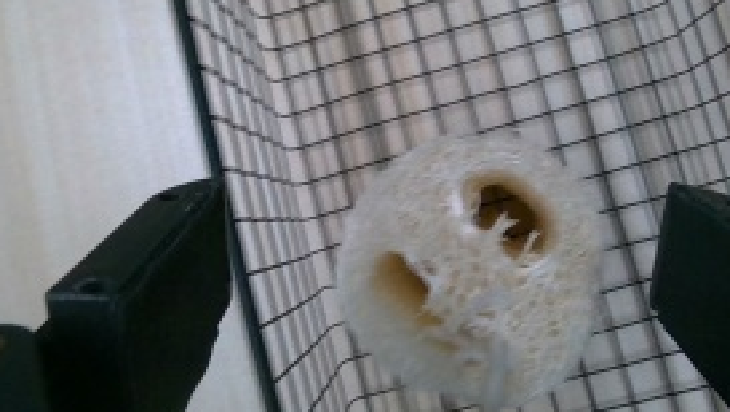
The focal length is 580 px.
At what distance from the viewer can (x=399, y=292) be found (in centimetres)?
13.4

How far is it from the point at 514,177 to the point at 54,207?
0.18 meters

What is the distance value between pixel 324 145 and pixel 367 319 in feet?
0.33

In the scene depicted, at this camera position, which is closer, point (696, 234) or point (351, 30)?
point (696, 234)

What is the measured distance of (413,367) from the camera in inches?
5.02

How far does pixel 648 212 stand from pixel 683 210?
124 mm

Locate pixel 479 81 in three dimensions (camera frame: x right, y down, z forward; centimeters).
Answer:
(4.2, -4.6, 20.9)

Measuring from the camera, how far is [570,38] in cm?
20.5

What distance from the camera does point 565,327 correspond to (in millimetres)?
121

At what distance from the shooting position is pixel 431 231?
0.436 ft

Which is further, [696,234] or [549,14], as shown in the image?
[549,14]

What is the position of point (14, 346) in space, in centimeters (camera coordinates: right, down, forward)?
(-3.7, 1.5, 6.3)

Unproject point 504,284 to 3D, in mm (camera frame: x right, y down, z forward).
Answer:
(30, 17, 126)

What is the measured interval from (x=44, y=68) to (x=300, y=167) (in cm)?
11.2

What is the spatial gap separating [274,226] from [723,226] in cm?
16.2

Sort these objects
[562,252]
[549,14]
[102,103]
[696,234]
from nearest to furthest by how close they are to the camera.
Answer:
[696,234], [562,252], [549,14], [102,103]

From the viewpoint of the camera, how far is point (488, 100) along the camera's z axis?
8.23 inches

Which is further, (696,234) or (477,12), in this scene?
(477,12)

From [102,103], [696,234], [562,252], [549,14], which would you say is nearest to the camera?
[696,234]

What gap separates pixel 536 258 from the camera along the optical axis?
128 mm

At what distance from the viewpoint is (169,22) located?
0.23 metres

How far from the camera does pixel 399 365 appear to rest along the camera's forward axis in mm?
128

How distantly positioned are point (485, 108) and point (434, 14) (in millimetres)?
40
